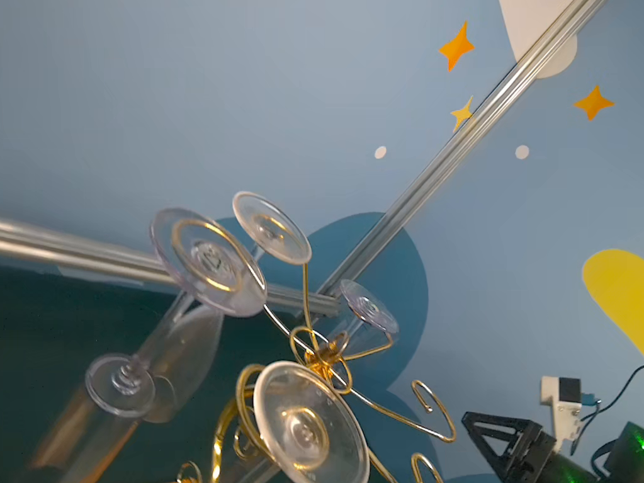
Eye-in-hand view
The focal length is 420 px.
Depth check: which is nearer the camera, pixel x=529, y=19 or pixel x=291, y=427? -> pixel x=291, y=427
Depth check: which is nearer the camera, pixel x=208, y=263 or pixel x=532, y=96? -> pixel x=208, y=263
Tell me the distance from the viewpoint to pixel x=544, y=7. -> approximately 73.5 cm
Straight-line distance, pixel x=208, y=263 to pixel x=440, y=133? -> approximately 68.5 cm
